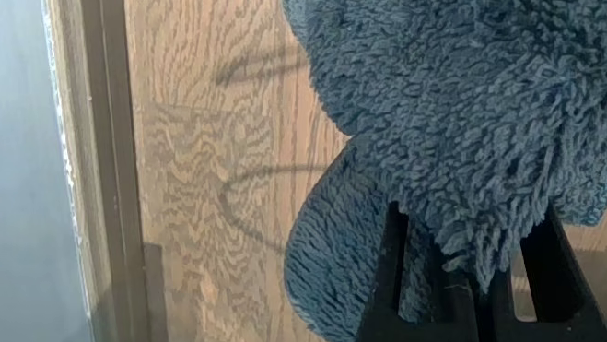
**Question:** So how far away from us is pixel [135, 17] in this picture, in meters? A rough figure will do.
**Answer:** 0.49

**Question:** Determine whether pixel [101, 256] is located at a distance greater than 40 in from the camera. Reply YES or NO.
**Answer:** NO

